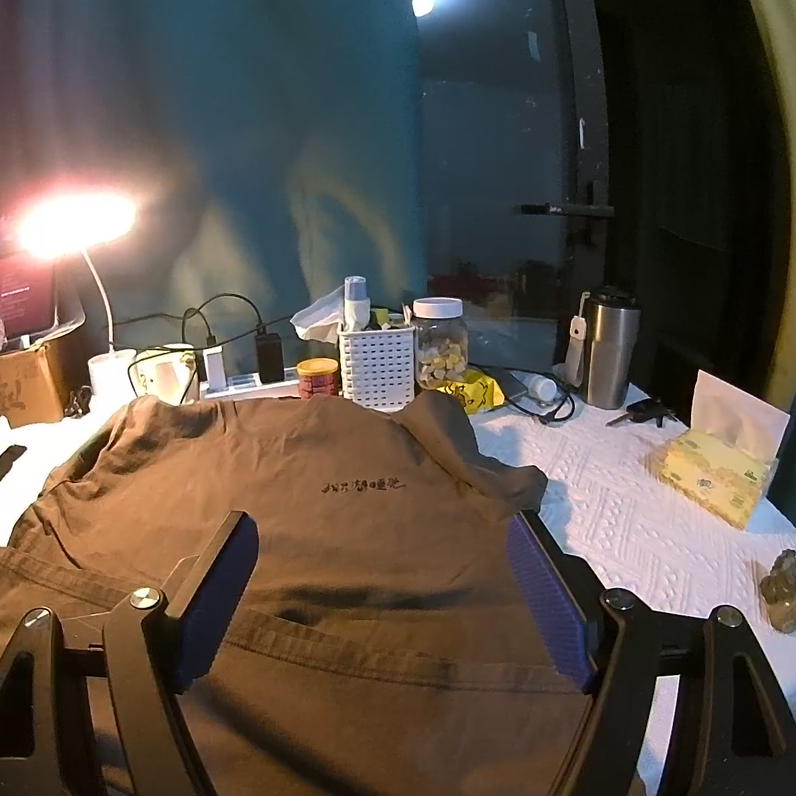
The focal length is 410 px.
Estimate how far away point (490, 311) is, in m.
0.691
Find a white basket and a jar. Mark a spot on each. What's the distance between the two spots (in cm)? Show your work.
White basket: at (373, 358), depth ≈ 52.8 cm
Jar: at (440, 343), depth ≈ 52.8 cm
Gap across the image ≈ 8.9 cm
Depth gap = 52.8 - 52.8 = 0.0 cm
Distance = √(gap across the image² + depth gap²) = √(8.9² + 0.0²) = 8.9 cm
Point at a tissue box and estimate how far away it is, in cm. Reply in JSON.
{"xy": [712, 473], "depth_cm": 30.3}
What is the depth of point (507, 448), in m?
0.457
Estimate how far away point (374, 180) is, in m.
0.481
